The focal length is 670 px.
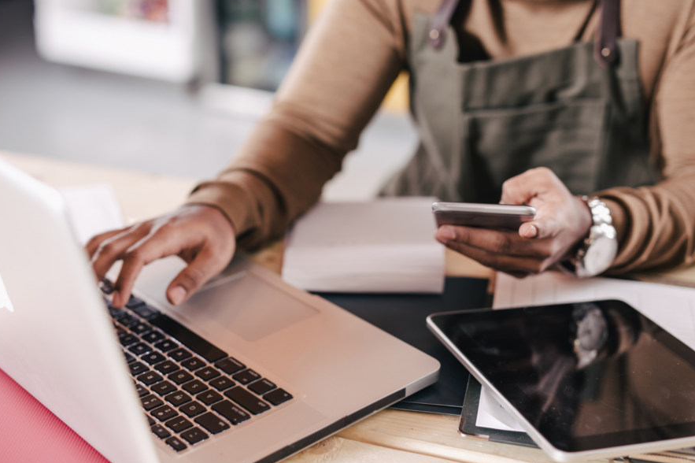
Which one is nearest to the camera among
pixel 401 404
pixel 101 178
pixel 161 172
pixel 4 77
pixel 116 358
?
pixel 116 358

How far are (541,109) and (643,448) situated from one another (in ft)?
2.05

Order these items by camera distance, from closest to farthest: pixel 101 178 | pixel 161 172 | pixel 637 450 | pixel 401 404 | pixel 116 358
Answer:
pixel 116 358, pixel 637 450, pixel 401 404, pixel 101 178, pixel 161 172

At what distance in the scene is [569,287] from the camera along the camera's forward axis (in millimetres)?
772

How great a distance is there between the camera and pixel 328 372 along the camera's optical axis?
22.9 inches

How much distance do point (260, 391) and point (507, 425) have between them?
0.66 feet

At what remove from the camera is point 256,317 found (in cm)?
67

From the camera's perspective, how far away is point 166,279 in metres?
0.74

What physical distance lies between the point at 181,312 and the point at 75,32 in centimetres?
294

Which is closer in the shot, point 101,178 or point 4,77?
point 101,178

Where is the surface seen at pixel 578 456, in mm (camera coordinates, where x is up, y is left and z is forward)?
(-156, -160, 470)

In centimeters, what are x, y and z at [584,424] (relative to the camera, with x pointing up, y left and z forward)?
(-14, -17, 50)

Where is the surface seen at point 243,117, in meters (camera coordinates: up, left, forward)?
(0.51, 0.47, 3.01)

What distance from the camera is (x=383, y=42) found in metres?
1.06

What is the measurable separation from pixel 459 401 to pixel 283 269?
0.90ft

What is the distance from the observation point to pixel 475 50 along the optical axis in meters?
1.06

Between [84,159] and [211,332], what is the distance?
7.06 feet

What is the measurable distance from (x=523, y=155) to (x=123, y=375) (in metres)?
0.83

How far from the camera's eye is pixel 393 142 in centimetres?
285

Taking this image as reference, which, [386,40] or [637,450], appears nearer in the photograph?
[637,450]

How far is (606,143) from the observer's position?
39.7 inches

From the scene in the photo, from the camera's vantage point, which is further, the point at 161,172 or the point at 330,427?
the point at 161,172

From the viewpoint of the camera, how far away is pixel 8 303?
0.46m
